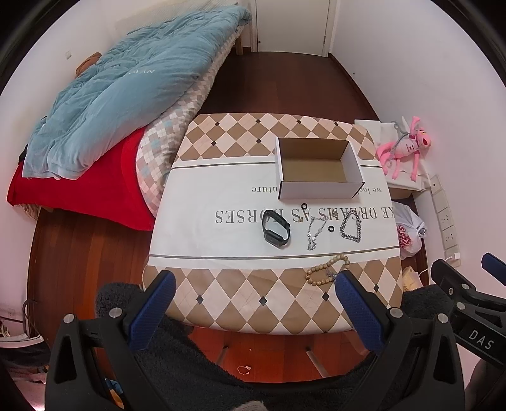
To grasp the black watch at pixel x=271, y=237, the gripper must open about 5 cm.
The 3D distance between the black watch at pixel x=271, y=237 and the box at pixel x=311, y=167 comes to 21 cm.
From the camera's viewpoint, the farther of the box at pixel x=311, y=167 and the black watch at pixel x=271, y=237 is the box.
